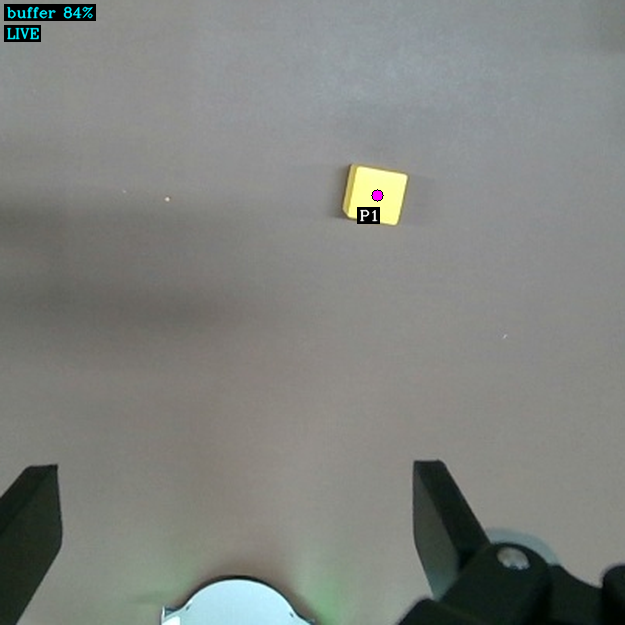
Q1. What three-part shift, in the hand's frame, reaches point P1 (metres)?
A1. right: 0.112; up: 0.068; forward: 0.425

